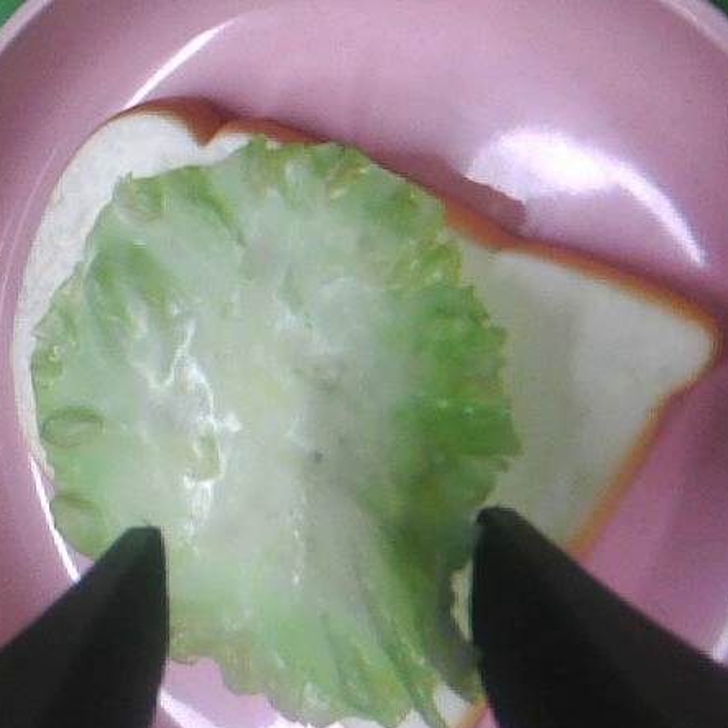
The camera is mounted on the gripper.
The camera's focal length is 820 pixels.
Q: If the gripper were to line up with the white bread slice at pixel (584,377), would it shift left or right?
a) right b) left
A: a
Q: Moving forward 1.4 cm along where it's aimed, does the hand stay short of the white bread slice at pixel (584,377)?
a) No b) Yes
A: b
